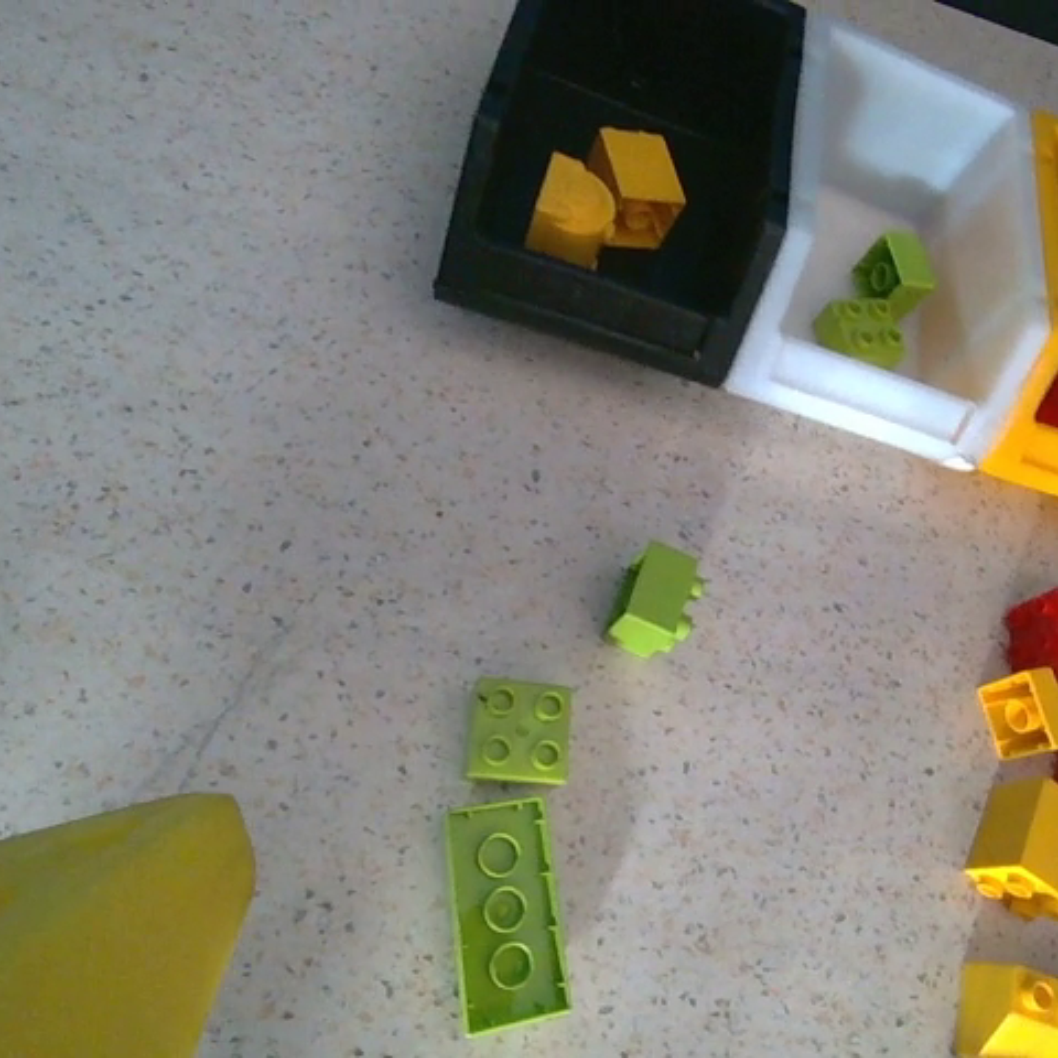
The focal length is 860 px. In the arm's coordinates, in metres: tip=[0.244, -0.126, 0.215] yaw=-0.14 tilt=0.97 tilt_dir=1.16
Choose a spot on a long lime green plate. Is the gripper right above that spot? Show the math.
Long lime green plate: at (505, 915)
Going straight down, the gripper lands at: (436, 902)
Offset right in the image: about 0.020 m
Offset up in the image: about -0.003 m
Image right, in the arm's axes = (cos(yaw), sin(yaw)) = (cos(-0.14), sin(-0.14)) = (0.990, -0.140)
Image up, in the arm's axes = (-sin(yaw), cos(yaw)) = (0.140, 0.990)
Move = offset right * image right + offset up * image up = 0.020 * (0.990, -0.140) + (-0.003) * (0.140, 0.990) = (0.019, -0.006) m
Target = tip + move = (0.244, -0.126) + (0.019, -0.006) = (0.263, -0.132) m
Length of the move = sqrt(0.019^2 + (-0.006)^2) = 0.01992 m
Lined up (within 0.02 m)? 0.01992 < 0.02, so yes
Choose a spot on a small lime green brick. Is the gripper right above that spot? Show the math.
Small lime green brick: at (657, 600)
Going straight down, the gripper lands at: (436, 902)
Offset right in the image: about 0.061 m
Offset up in the image: about 0.097 m
Image right, in the arm's axes = (cos(yaw), sin(yaw)) = (cos(-0.14), sin(-0.14)) = (0.990, -0.140)
Image up, in the arm's axes = (-sin(yaw), cos(yaw)) = (0.140, 0.990)
Move = offset right * image right + offset up * image up = 0.061 * (0.990, -0.140) + 0.097 * (0.140, 0.990) = (0.074, 0.087) m
Target = tip + move = (0.244, -0.126) + (0.074, 0.087) = (0.318, -0.039) m
Length of the move = sqrt(0.074^2 + 0.087^2) = 0.114 m
Lined up (within 0.02 m)? 0.114 >= 0.02, so no
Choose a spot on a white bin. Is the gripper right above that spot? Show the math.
White bin: at (911, 144)
Going straight down, the gripper lands at: (436, 902)
Offset right in the image: about 0.186 m
Offset up in the image: about 0.350 m
Image right, in the arm's axes = (cos(yaw), sin(yaw)) = (cos(-0.14), sin(-0.14)) = (0.990, -0.140)
Image up, in the arm's axes = (-sin(yaw), cos(yaw)) = (0.140, 0.990)
Move = offset right * image right + offset up * image up = 0.186 * (0.990, -0.140) + 0.350 * (0.140, 0.990) = (0.233, 0.320) m
Target = tip + move = (0.244, -0.126) + (0.233, 0.320) = (0.477, 0.194) m
Length of the move = sqrt(0.233^2 + 0.320^2) = 0.396 m
Lined up (within 0.02 m)? 0.396 >= 0.02, so no
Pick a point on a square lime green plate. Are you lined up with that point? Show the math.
Square lime green plate: at (519, 730)
Going straight down, the gripper lands at: (436, 902)
Offset right in the image: about 0.018 m
Offset up in the image: about 0.052 m
Image right, in the arm's axes = (cos(yaw), sin(yaw)) = (cos(-0.14), sin(-0.14)) = (0.990, -0.140)
Image up, in the arm's axes = (-sin(yaw), cos(yaw)) = (0.140, 0.990)
Move = offset right * image right + offset up * image up = 0.018 * (0.990, -0.140) + 0.052 * (0.140, 0.990) = (0.025, 0.049) m
Target = tip + move = (0.244, -0.126) + (0.025, 0.049) = (0.269, -0.077) m
Length of the move = sqrt(0.025^2 + 0.049^2) = 0.055 m
Lined up (within 0.02 m)? 0.055 >= 0.02, so no
